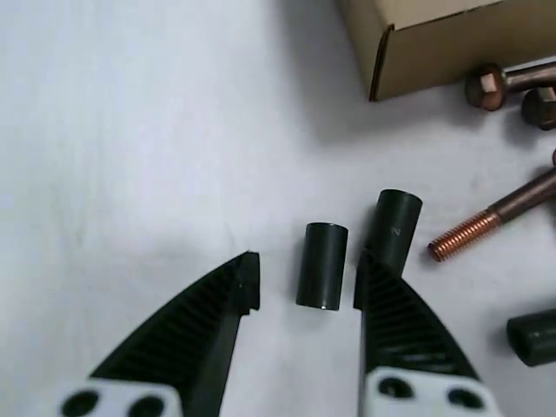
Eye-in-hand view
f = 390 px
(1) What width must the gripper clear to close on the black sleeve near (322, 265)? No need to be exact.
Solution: 16 millimetres.
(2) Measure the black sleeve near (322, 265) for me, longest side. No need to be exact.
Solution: 33 millimetres.
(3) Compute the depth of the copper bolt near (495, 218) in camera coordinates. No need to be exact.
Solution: 157 millimetres.
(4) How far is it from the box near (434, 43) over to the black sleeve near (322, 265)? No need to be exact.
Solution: 95 millimetres.
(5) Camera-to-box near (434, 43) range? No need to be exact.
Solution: 151 millimetres.
